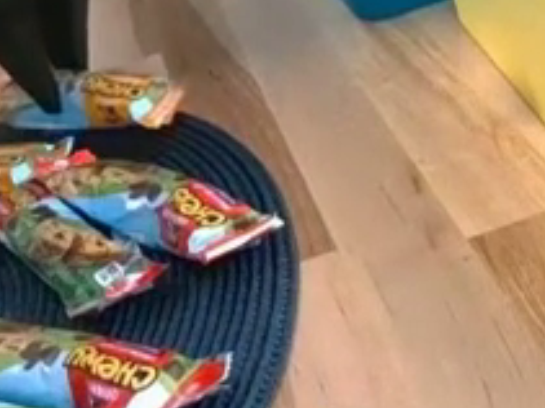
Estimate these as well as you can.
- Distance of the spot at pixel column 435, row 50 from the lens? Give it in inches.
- Approximately 16.7 inches.
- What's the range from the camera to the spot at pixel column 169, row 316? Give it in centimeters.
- Approximately 30.9 centimeters.
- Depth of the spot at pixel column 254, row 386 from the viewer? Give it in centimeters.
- Approximately 27.2 centimeters.
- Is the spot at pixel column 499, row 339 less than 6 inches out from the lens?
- No.
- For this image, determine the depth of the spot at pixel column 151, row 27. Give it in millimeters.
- Approximately 542 millimeters.
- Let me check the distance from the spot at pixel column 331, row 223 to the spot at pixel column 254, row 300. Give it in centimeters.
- Approximately 5.1 centimeters.
